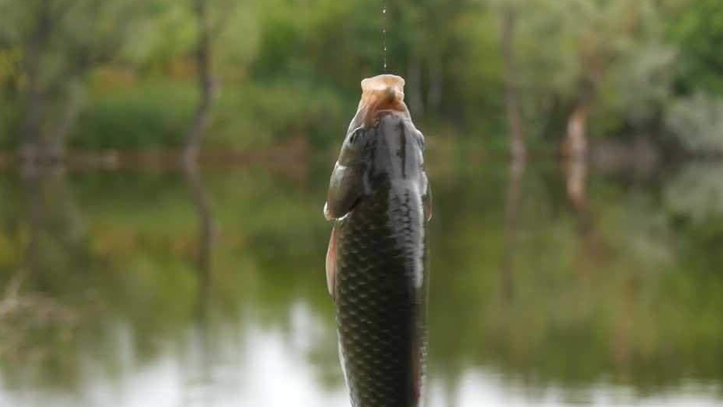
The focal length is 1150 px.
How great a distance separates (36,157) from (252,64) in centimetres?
1097

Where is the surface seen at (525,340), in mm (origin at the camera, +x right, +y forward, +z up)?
(1249, 8796, -1048)

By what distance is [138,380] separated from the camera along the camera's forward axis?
23.8ft

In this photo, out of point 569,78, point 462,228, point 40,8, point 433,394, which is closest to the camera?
point 433,394

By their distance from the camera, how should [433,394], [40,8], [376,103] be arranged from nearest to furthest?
[376,103] < [433,394] < [40,8]

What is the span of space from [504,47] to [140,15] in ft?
45.5

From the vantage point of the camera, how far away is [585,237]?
1555cm

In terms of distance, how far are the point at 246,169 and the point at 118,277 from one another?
25296mm

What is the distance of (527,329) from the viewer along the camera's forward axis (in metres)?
9.24

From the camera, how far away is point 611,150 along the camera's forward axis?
47.0m

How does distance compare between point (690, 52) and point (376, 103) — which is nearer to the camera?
point (376, 103)

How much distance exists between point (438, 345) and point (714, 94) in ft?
126

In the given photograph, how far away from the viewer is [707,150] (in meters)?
44.7

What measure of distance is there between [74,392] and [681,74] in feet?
132

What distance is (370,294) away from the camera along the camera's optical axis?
823mm

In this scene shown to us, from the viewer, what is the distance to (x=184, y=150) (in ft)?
130

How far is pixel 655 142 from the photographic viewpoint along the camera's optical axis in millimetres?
45898

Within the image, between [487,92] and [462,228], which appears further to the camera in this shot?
[487,92]

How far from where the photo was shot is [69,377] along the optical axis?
721 cm

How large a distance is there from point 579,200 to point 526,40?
1963cm

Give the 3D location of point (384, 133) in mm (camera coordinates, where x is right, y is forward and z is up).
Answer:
(18, 884, 53)

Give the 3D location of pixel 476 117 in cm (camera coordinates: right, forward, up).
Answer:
(466, 4663, 347)

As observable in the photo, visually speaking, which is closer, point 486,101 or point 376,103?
point 376,103
